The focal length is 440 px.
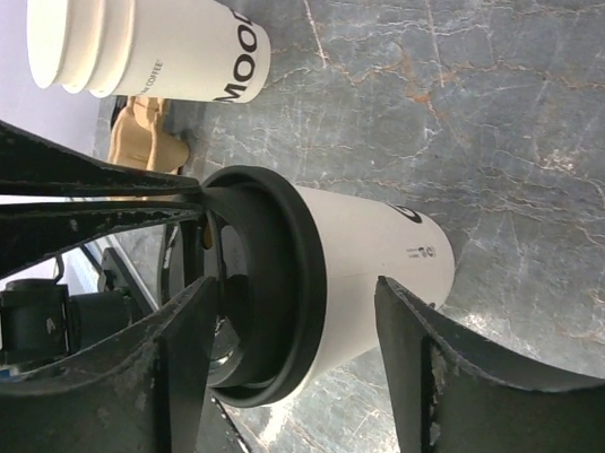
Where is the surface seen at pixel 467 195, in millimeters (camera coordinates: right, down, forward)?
(82, -15, 218)

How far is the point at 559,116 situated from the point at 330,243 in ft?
0.39

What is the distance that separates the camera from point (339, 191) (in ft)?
0.92

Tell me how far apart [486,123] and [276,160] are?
0.16 m

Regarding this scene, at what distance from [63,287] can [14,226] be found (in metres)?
0.41

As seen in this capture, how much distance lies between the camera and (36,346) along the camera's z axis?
40.2cm

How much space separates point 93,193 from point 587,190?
0.603 feet

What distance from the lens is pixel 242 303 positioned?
141mm

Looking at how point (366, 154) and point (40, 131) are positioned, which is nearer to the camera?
point (366, 154)

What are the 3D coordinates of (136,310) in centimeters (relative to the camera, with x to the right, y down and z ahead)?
(-18.4, 9.3, 48.8)

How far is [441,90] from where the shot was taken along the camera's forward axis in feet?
0.75

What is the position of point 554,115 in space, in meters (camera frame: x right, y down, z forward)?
(0.109, -0.048, 0.188)

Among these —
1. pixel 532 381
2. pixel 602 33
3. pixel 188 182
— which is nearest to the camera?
pixel 532 381

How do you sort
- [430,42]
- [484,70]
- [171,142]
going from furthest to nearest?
[171,142] > [430,42] > [484,70]

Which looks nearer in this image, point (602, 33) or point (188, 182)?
point (188, 182)

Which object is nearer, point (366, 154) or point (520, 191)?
point (520, 191)

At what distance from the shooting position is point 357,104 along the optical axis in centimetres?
26.9

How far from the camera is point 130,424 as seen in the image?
0.236 feet

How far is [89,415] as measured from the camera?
0.191 ft

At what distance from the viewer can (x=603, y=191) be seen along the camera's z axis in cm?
17.6

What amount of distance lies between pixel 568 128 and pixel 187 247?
164 millimetres

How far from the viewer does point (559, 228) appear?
0.617 feet
